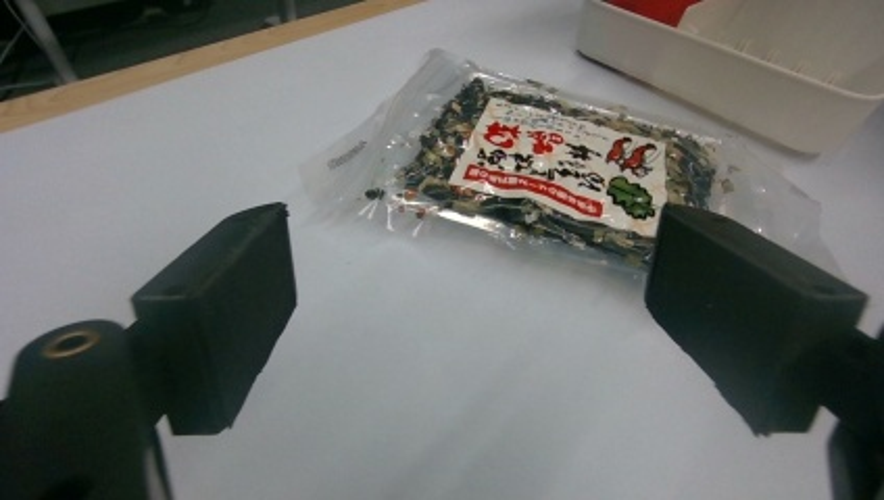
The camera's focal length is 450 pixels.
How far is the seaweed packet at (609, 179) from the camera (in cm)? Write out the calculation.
True size ≈ 27.0 cm
Edges: (360, 129), (814, 220)
Size in the image = √((814 − 360)² + (220 − 129)²) = 463 px
Distance from the camera = focal length × true size ÷ size in the image = 450 × 27.0 ÷ 463 = 26.2 cm
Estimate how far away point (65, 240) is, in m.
0.222
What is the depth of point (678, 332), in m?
0.093
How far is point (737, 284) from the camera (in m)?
0.078
